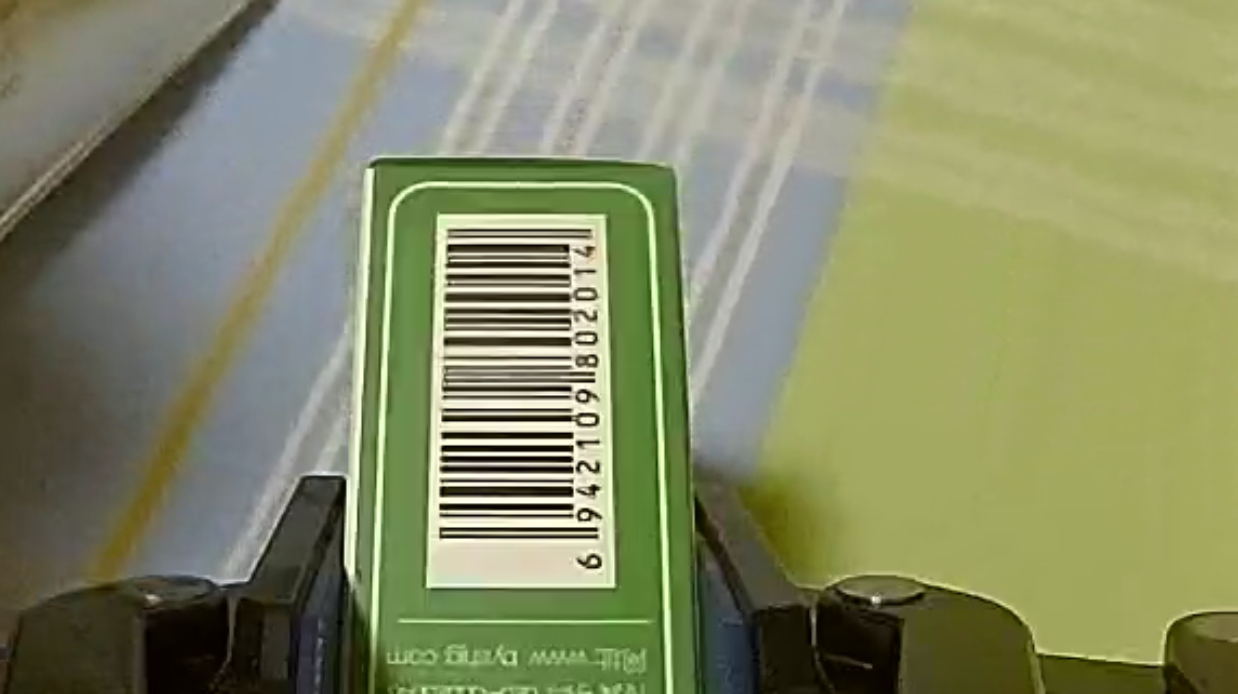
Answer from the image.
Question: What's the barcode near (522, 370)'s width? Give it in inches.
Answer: 0.5 inches

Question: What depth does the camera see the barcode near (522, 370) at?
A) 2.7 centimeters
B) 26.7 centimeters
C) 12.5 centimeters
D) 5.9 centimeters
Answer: C

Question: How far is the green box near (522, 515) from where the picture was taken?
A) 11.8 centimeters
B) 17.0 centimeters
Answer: A

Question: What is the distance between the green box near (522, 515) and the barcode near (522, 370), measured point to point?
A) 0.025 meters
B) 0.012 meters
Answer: B

